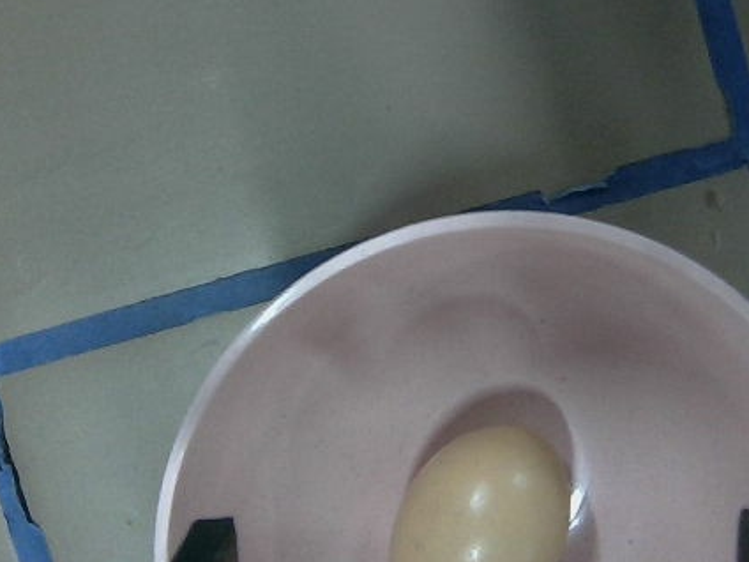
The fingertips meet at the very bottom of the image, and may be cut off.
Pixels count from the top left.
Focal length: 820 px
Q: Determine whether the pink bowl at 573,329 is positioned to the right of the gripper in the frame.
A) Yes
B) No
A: A)
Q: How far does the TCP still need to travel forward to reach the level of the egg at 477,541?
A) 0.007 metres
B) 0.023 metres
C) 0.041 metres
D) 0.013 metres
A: C)
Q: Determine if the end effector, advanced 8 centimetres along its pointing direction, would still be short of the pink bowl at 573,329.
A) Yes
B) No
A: B)
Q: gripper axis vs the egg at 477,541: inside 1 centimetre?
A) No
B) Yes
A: A)
